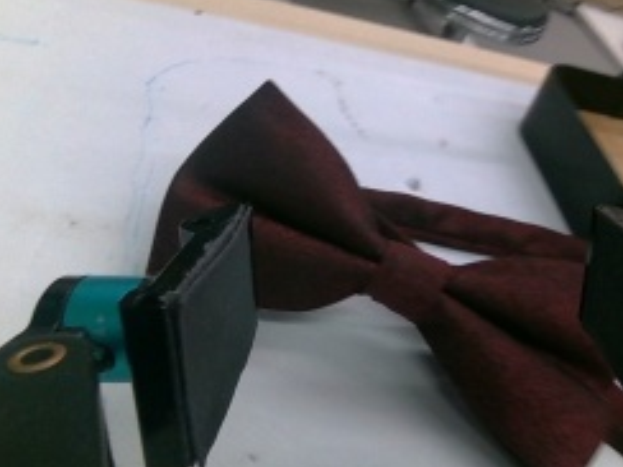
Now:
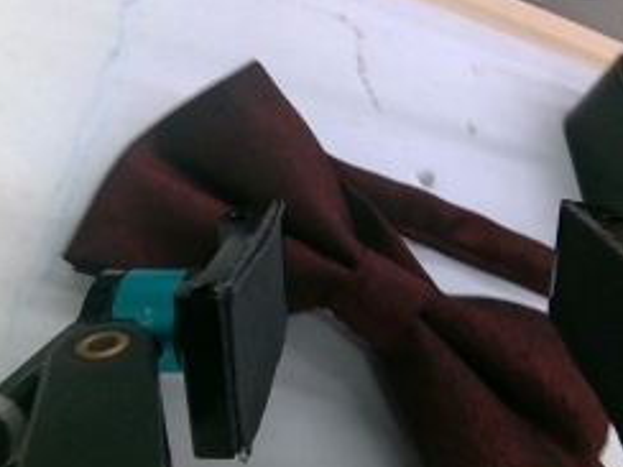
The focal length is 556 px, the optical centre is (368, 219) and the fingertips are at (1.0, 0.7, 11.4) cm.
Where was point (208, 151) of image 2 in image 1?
[240, 171]
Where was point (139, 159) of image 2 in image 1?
[183, 187]
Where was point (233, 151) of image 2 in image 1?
[263, 170]
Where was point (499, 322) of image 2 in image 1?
[514, 283]
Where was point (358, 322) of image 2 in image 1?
[394, 303]
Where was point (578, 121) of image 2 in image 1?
[529, 127]
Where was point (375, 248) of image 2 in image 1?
[396, 240]
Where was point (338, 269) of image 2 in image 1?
[365, 264]
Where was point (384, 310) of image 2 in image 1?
[411, 291]
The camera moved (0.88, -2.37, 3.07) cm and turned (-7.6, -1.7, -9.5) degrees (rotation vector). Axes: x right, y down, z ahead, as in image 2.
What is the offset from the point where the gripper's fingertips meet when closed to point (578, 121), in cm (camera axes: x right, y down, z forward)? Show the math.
Match in image 1: (529, 127)
Lens distortion: small
With the camera's turn undone = (529, 127) rotated by (7.6, 1.7, 9.5) degrees = (572, 79)
Parallax in y = 79 − 121 = -42 px
Pixels from centre = 79 − 219 = -140 px
Depth = (focal length × move down − pixels from centre × move ahead) / parallax = (556 × (-2.37) − (-140) × 3.07) / (-42) = (-1317.72 − (-429.8)) / (-42) = -887.92 / (-42) = 21.1 cm
Right of the camera = (x − centre x) × depth / focal length = (578 − 368) × 21.1 / 556 = 8.0 cm
Down from the camera = (y − centre y) × depth / focal length = (121 − 219) × 21.1 / 556 = -3.7 cm
Offset = (right, down, depth) − fingertips = (8.0, -3.7, 21.1) − (1.0, 0.7, 11.4) = (7.0, -4.4, 9.7) cm
Would the fingertips close on that exact spot? no
